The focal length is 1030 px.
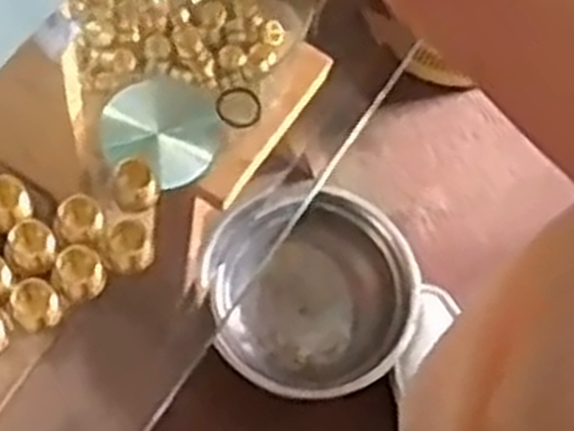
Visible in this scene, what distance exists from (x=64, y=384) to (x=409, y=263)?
317 mm

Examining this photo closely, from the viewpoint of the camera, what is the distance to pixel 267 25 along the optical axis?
0.750 metres

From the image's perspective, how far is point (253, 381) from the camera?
85.5 cm

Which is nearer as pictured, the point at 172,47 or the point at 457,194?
the point at 172,47

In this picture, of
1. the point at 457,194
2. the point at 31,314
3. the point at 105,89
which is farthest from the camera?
the point at 457,194

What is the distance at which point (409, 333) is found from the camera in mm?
886

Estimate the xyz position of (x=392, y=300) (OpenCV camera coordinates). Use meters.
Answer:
(0.090, 0.074, 0.918)

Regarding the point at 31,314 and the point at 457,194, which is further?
the point at 457,194

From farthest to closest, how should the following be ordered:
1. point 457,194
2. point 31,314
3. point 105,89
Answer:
1. point 457,194
2. point 105,89
3. point 31,314

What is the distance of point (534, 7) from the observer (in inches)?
15.99

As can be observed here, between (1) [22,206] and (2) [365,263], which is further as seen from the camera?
(2) [365,263]

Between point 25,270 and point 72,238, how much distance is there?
0.075ft

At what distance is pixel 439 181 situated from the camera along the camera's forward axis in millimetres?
992

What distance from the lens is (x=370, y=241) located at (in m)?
0.916

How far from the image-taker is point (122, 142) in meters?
0.433

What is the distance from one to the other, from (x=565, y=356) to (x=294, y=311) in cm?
47.9

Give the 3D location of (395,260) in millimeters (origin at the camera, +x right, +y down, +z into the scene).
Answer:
(92, 38, 912)

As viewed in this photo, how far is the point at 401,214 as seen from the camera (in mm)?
991

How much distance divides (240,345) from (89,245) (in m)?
0.506

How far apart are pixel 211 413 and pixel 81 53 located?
1.029 feet

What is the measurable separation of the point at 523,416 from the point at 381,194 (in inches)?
20.46

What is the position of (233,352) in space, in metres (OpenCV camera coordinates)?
(-0.046, 0.115, 0.872)

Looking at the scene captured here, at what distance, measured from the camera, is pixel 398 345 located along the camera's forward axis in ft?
2.904
